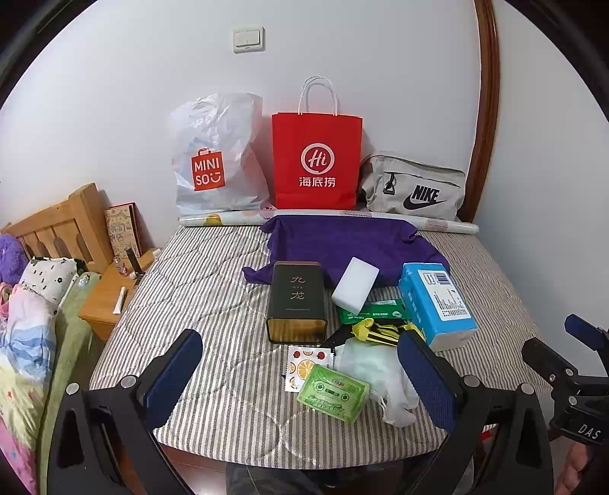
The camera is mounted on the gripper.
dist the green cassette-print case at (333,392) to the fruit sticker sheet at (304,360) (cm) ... 6.9
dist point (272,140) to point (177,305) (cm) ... 44.0
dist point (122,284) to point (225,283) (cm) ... 51.7
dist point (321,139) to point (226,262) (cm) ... 37.2
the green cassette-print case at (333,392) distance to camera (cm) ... 24.1
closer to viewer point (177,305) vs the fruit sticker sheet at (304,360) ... fruit sticker sheet at (304,360)
